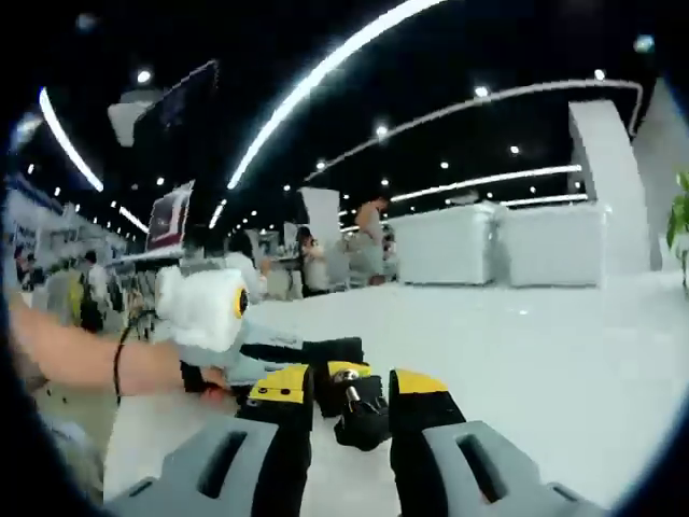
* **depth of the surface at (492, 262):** 0.72 m
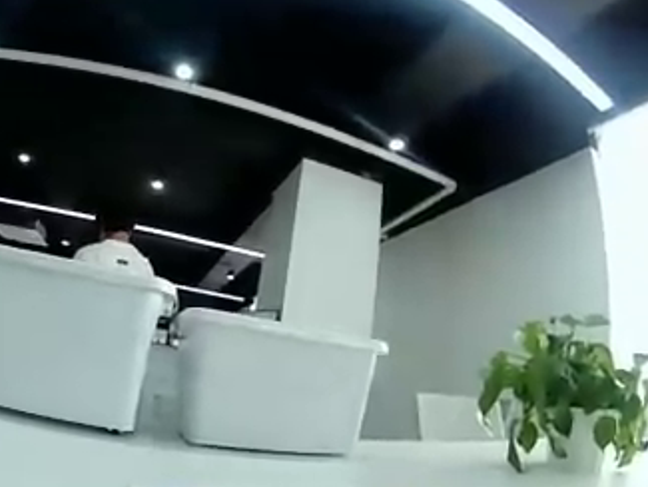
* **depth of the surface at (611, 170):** 2.32 m
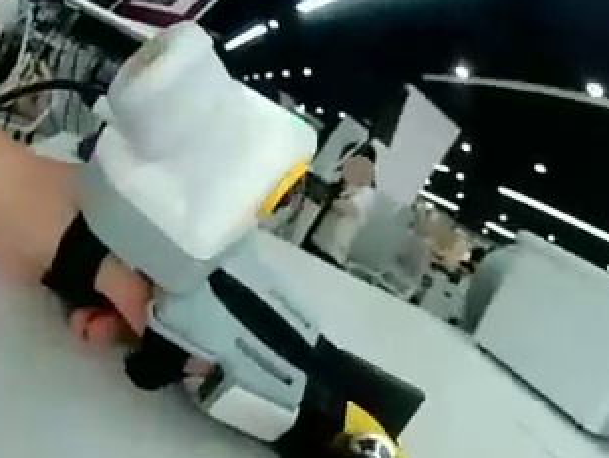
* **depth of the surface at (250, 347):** 0.15 m
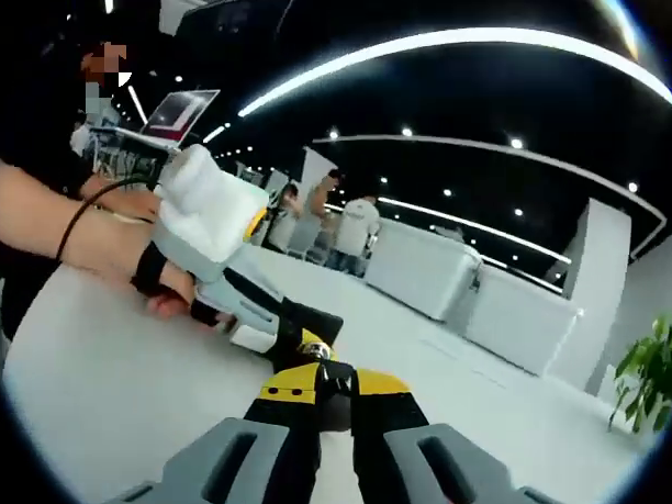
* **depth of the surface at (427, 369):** 0.29 m
